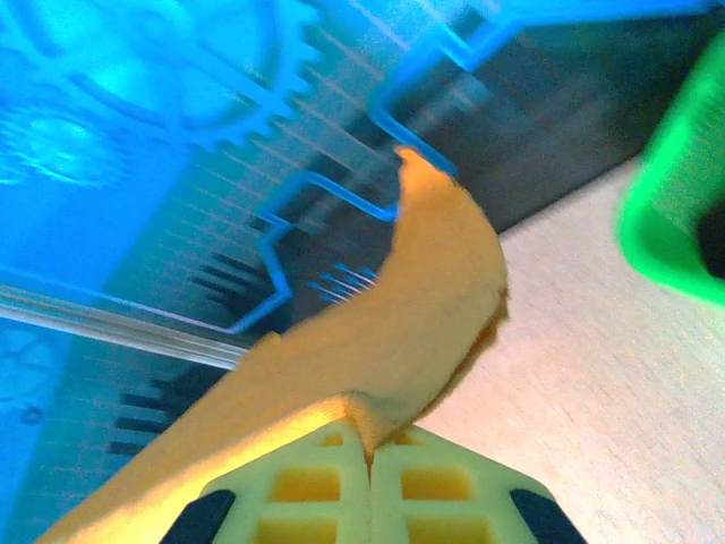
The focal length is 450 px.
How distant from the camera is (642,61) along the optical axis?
0.416 meters

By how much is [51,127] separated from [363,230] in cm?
38.4

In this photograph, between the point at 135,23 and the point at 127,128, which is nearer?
the point at 135,23

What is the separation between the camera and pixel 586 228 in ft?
1.762

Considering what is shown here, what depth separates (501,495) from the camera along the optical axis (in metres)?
0.061

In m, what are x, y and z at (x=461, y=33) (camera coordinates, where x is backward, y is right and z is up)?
(-0.395, 0.087, 0.218)

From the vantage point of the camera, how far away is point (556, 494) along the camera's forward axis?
46.2cm

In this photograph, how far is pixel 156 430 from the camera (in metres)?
0.831

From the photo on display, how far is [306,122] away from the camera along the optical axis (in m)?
0.477

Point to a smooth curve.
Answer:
(419, 307)

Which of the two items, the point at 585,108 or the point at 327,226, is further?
the point at 327,226

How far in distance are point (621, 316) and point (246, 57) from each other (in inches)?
18.25

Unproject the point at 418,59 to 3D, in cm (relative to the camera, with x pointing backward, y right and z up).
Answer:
(-41.6, 5.1, 20.5)

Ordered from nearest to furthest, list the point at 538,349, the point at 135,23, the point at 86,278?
the point at 135,23, the point at 538,349, the point at 86,278

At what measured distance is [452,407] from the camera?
0.603m

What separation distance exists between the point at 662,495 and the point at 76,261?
0.805m

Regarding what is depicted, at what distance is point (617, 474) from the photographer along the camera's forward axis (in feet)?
1.396

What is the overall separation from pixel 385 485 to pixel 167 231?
2.103ft
